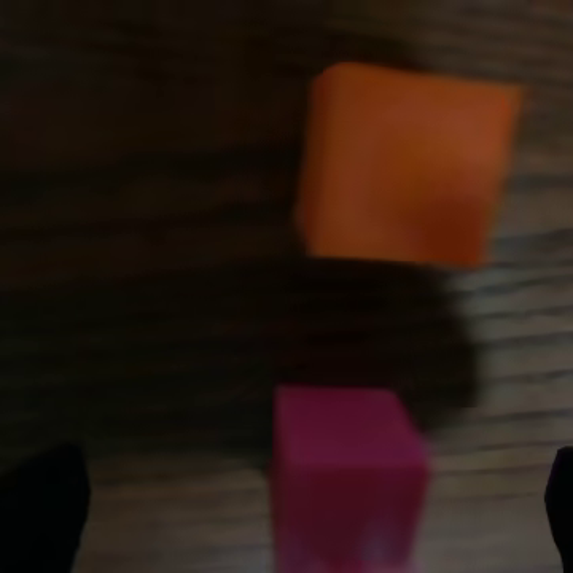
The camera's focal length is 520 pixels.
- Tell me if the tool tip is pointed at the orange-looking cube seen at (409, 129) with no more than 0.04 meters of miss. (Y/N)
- N.
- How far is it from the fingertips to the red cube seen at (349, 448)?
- 1.3 centimeters.
